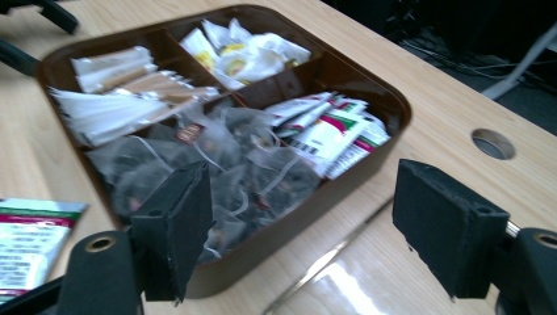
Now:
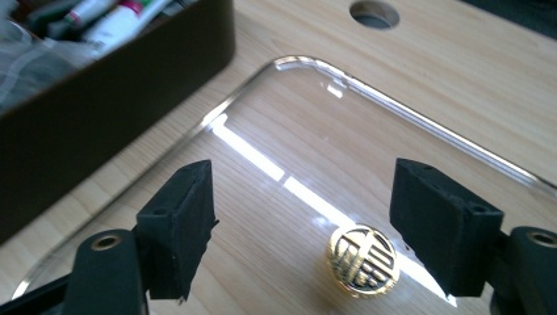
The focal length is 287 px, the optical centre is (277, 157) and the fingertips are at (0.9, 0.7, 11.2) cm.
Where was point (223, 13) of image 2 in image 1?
[396, 140]
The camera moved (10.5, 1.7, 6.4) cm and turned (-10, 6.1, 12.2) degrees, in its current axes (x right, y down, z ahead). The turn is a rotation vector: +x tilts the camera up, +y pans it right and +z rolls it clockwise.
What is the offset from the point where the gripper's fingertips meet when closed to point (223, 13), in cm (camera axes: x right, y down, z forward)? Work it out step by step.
Same point in image 1: (396, 140)
Lens distortion: small
Corrected for the turn = (396, 140) rotated by (10, -6.1, -12.2) degrees = (354, 69)
Shift in x = 354 − 223 = 131 px
Pixels from centre = 354 − 277 = 77 px
Depth = (focal length × move right − pixels from centre × move ahead) ÷ shift = (287 × 10.5 − 77 × 6.4) ÷ 131 = (3013.5 − 492.8) ÷ 131 = 2520.7 ÷ 131 = 19.2 cm
Right of the camera = (x − centre x) × depth ÷ focal length = (223 − 277) × 19.2 ÷ 287 = -3.6 cm
Down from the camera = (y − centre y) × depth ÷ focal length = (13 − 157) × 19.2 ÷ 287 = -9.6 cm
Offset = (right, down, depth) − fingertips = (-3.6, -9.6, 19.2) − (0.9, 0.7, 11.2) = (-4.5, -10.3, 8.0) cm
Between the fingers? no
